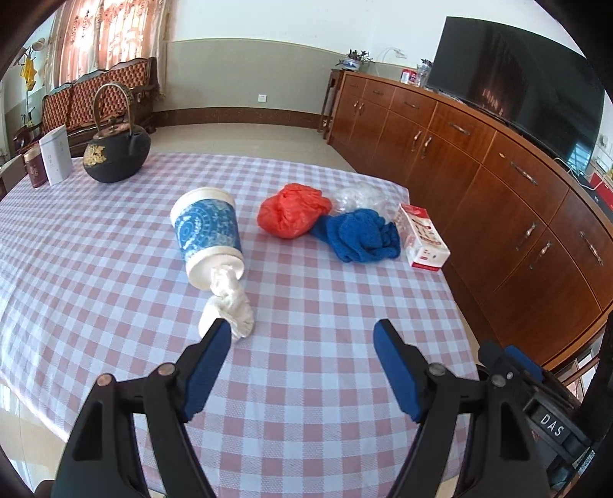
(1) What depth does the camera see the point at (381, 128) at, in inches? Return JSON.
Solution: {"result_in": 50.9}
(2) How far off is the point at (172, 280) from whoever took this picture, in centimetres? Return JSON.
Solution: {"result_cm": 21.4}
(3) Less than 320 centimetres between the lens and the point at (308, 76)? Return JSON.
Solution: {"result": true}
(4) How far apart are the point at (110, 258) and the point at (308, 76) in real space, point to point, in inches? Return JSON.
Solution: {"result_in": 102.7}
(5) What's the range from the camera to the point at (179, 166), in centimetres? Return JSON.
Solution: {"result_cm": 38.8}
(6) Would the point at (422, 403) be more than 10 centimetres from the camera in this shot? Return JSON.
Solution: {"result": false}
